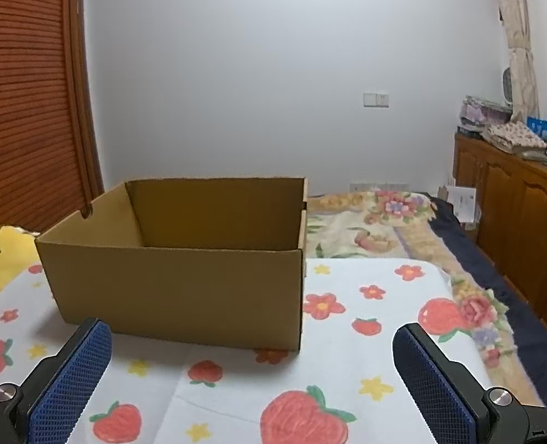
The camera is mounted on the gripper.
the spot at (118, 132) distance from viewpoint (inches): 86.1
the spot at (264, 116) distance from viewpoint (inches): 83.0
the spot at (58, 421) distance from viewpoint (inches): 2.5
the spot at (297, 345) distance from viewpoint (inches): 13.2
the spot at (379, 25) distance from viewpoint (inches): 71.6
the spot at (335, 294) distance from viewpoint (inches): 17.0
